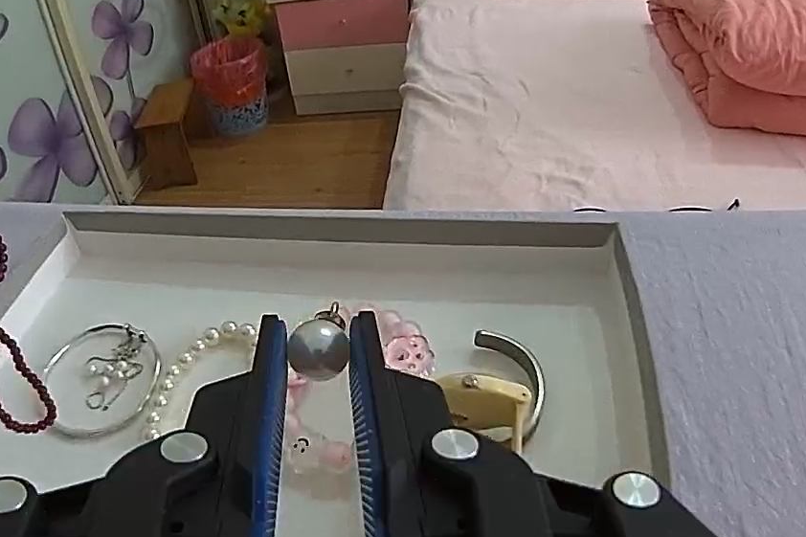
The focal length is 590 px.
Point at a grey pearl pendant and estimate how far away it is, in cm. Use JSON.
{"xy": [318, 350], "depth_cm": 12.2}
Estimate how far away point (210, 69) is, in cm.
190.3
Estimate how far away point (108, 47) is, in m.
1.70
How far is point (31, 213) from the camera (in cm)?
42.6
